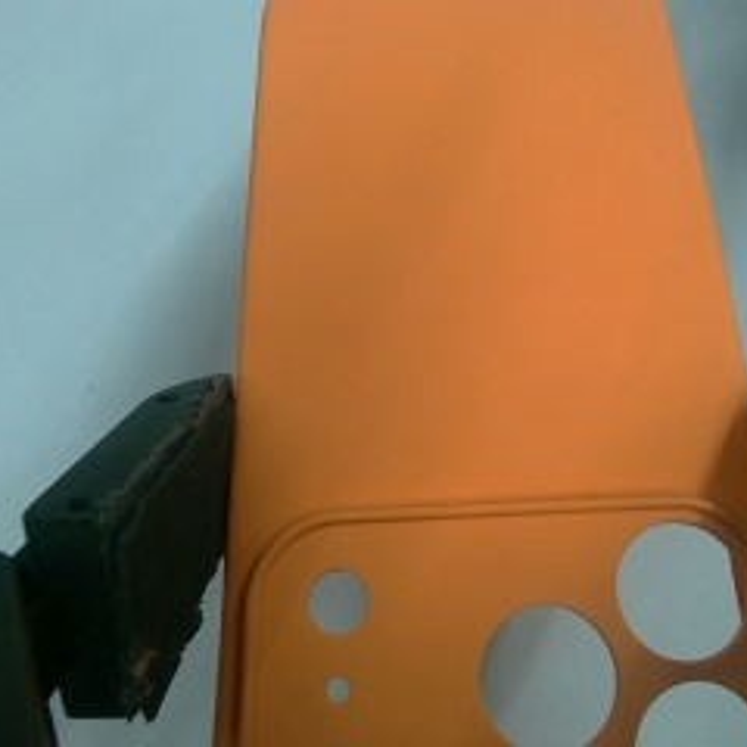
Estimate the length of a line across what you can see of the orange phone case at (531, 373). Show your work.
True size ≈ 6.6 cm
Edge pixels: (238, 373), (745, 373)
Size in pixels = 745 - 238 = 507 px
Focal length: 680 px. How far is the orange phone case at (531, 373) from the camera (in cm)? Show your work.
Depth = focal length * true size / size in pixels = 680 * 6.6 / 507 = 8.9 cm
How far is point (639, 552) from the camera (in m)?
0.168
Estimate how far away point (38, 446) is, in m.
0.169
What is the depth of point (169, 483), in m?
0.070
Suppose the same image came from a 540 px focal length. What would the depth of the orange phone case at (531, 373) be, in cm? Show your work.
Depth = focal length * true size / size in pixels = 540 * 6.6 / 507 = 7.0 cm
